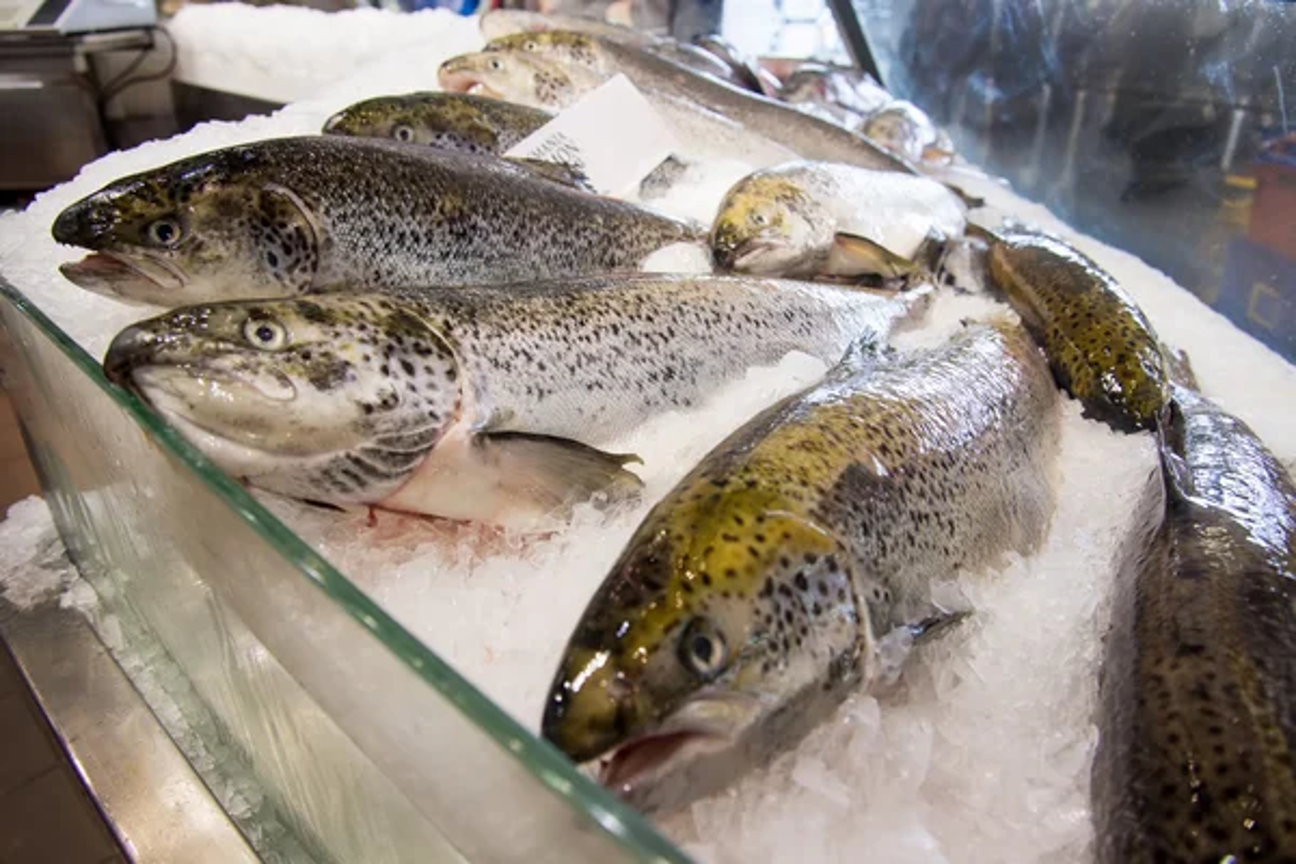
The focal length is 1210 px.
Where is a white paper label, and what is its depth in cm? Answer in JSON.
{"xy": [603, 139], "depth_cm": 86.0}
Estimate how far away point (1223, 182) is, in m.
0.968
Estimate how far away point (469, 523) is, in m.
0.505
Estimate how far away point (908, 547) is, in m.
0.450
